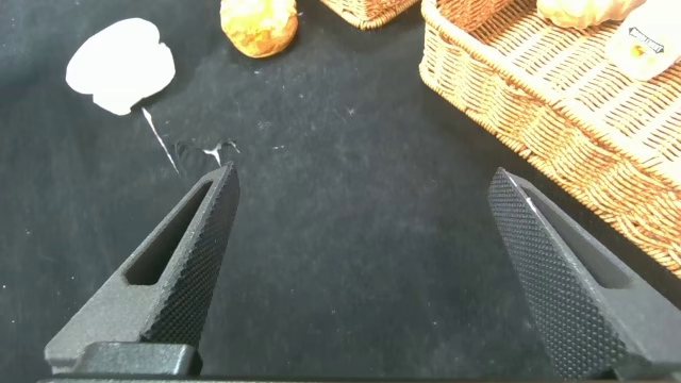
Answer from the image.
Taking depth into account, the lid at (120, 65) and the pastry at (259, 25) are 149 mm apart.
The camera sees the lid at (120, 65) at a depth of 351 mm.
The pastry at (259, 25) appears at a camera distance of 338 mm.
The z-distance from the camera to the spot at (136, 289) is 77 mm.
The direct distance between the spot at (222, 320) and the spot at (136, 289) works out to 193 mm.
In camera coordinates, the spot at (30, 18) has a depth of 494 mm.
